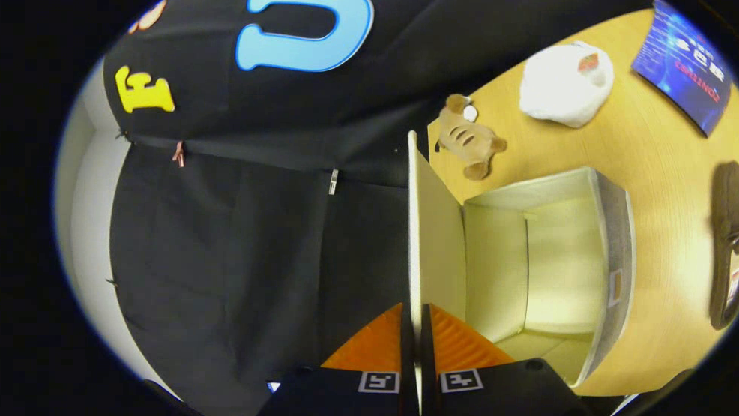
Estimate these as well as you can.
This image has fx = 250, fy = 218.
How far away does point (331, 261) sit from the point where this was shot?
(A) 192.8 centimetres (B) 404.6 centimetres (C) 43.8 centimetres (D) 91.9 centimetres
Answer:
(D) 91.9 centimetres
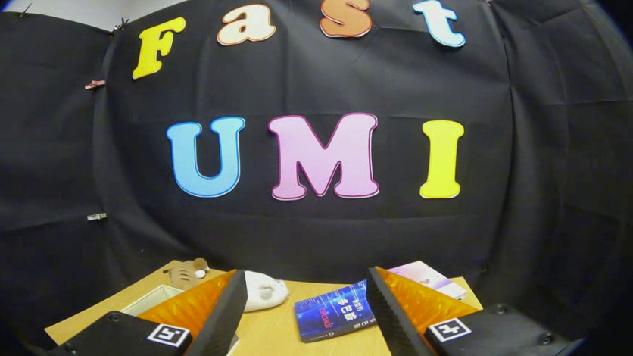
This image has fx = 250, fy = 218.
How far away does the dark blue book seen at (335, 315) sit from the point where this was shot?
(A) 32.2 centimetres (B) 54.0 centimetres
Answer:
(B) 54.0 centimetres
